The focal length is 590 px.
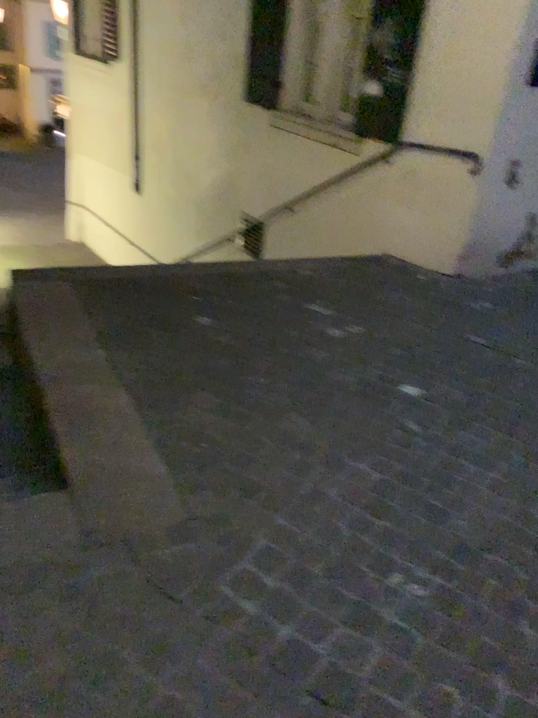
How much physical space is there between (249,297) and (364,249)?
1662mm

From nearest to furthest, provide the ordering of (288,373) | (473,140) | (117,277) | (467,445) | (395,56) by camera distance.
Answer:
(467,445) < (288,373) < (117,277) < (473,140) < (395,56)

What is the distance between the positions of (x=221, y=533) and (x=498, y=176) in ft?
11.8

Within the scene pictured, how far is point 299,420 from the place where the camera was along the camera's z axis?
2436 mm

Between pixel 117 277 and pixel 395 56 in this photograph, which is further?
pixel 395 56

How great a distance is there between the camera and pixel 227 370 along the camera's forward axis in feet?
9.14

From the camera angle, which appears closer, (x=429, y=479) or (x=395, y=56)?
(x=429, y=479)

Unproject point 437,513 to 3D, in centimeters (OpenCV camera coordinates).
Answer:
(58, 55, 201)

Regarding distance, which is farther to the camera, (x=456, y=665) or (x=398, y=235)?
(x=398, y=235)

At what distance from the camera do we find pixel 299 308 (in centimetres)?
358

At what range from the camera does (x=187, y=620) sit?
152cm

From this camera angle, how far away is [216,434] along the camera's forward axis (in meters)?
2.30

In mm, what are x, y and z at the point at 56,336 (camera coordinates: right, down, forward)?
(-1062, -73, 2951)

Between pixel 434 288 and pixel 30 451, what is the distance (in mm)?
2791

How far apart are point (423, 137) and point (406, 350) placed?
1.98 meters

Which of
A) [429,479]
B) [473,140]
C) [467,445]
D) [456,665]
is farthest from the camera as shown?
[473,140]

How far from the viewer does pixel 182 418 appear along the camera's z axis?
2.38 meters

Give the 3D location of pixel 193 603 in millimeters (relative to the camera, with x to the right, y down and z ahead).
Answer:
(-199, 670, 1569)

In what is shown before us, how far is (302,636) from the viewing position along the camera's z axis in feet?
4.96

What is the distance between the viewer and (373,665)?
4.81ft

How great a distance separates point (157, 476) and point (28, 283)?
2.03 metres

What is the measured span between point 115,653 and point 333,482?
3.10 feet

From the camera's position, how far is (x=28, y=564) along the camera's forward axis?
166 cm
